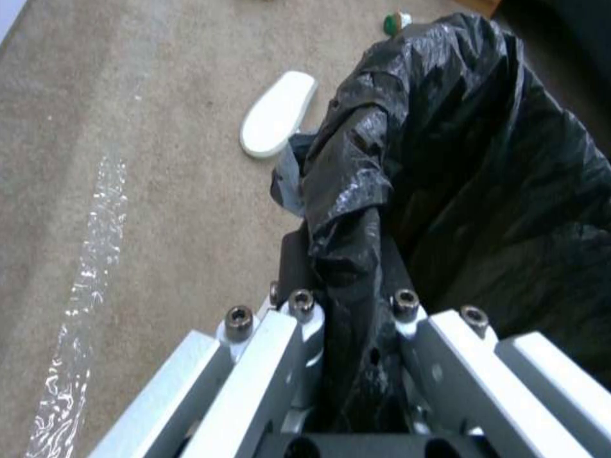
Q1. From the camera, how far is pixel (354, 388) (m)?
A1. around 0.092 m

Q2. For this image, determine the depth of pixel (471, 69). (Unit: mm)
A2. around 150 mm

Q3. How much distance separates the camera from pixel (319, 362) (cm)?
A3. around 9.8 cm

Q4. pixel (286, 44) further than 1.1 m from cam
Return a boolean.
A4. false

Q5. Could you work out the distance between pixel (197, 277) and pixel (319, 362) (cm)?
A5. around 42.6 cm

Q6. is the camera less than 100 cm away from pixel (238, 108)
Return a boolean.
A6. true

